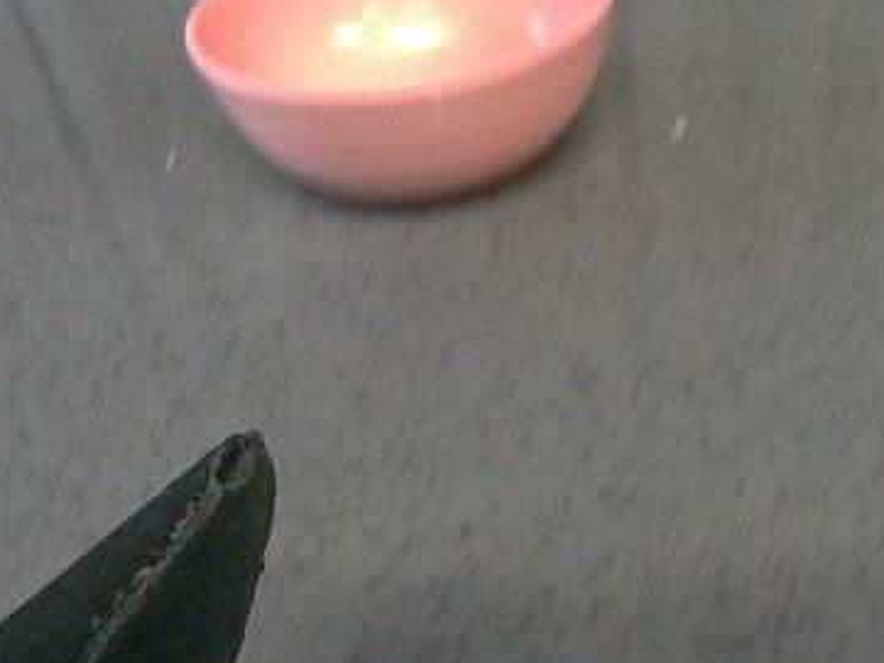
Input: Please report the distance between the fingertips and the bowl @ [402, 52].
Output: The bowl @ [402, 52] sits 29.3cm from the gripper's fingertips.
